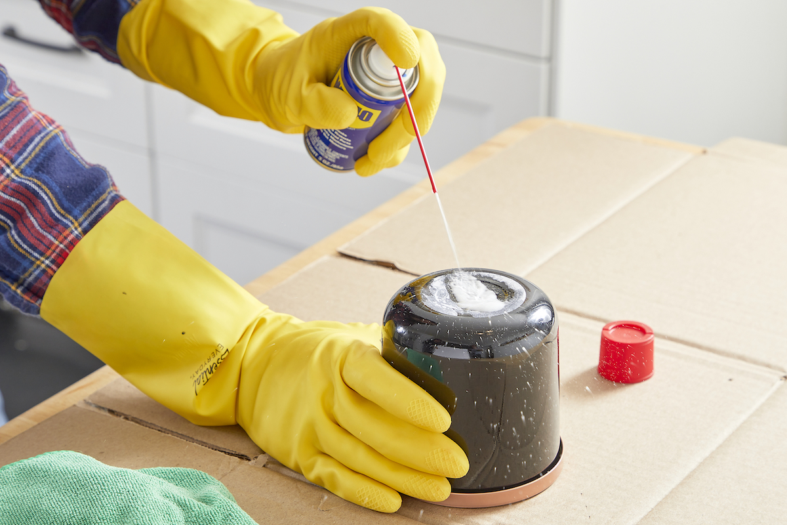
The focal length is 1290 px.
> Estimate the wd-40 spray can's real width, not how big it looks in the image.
1.8 inches.
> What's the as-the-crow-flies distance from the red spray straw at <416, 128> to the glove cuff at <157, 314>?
7.8 inches.
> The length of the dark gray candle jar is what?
5.3 inches.
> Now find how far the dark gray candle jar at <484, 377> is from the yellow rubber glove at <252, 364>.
6.7 inches.
